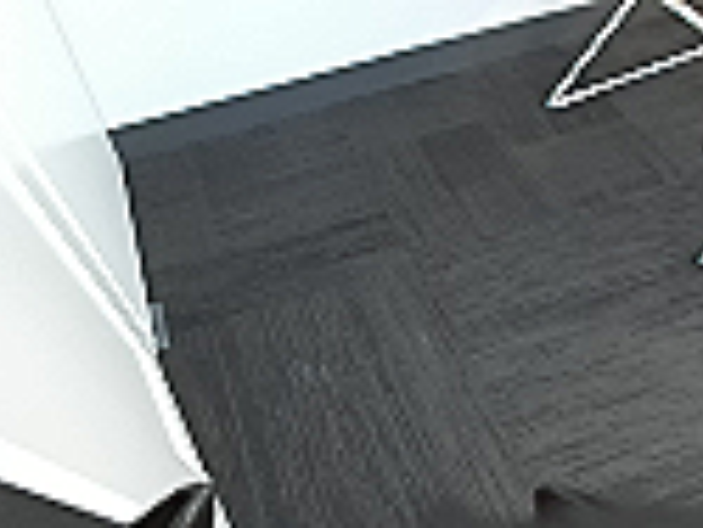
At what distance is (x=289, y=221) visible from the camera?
1052 millimetres

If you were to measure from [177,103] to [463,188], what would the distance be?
73.2 centimetres

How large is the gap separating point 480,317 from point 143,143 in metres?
0.884

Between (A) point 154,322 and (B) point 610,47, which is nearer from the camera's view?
(A) point 154,322

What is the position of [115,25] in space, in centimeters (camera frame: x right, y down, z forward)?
(-51.2, -52.1, 101.3)

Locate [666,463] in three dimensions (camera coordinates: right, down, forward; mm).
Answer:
(489, 314, 829)

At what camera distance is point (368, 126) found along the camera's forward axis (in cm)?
122.5

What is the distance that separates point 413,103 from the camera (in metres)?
1.275

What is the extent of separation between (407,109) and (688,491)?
942 millimetres

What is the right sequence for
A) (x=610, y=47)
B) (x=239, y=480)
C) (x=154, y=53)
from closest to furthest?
(x=239, y=480), (x=154, y=53), (x=610, y=47)

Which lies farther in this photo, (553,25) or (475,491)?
(553,25)

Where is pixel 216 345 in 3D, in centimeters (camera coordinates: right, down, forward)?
(-25.1, 15.2, 88.7)

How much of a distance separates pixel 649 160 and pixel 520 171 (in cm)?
29.0

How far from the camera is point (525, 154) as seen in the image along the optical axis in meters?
1.186

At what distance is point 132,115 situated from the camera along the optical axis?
46.28 inches

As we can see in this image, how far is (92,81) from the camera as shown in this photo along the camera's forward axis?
107.7cm

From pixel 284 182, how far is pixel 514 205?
0.503 m

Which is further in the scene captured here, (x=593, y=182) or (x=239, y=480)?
(x=593, y=182)

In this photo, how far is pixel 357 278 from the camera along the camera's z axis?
3.223 feet

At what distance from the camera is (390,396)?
0.857 metres

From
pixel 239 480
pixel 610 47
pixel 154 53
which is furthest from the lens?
pixel 610 47

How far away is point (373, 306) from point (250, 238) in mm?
299

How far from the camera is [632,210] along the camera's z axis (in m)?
1.105
